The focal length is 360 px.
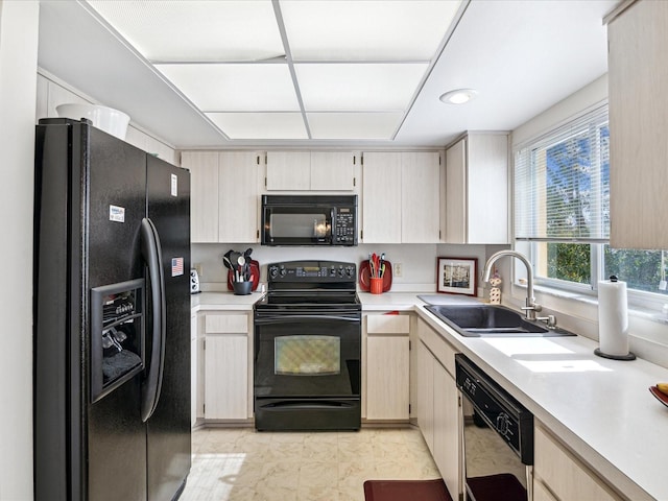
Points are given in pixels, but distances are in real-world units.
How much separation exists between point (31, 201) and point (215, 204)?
1.87 meters

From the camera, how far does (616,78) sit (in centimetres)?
117

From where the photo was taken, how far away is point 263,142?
9.15 feet

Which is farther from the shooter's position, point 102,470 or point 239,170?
point 239,170

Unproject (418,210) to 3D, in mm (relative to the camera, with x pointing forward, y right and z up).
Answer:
(2941, 679, 325)

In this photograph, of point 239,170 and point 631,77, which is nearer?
point 631,77

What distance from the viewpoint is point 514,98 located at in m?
1.95

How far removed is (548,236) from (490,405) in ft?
4.23

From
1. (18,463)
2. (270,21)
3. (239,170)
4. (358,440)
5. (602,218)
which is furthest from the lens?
(239,170)

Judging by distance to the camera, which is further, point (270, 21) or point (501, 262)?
point (501, 262)

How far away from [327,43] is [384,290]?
2.13 metres

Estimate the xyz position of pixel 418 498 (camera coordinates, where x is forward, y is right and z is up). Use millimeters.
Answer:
(1902, 439, -1296)

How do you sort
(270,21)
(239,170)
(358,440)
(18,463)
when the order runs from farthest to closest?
(239,170)
(358,440)
(270,21)
(18,463)

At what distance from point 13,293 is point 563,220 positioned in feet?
7.87

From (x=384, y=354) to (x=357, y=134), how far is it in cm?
160

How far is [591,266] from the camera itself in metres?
1.82

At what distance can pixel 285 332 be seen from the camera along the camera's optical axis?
251cm

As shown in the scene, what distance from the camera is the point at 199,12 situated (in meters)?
1.25

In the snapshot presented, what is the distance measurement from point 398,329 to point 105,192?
77.5 inches

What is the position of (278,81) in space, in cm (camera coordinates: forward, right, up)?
(178, -27, 82)

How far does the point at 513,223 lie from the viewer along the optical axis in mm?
2529

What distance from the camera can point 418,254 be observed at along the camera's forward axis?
3.21 metres

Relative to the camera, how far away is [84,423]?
3.55ft
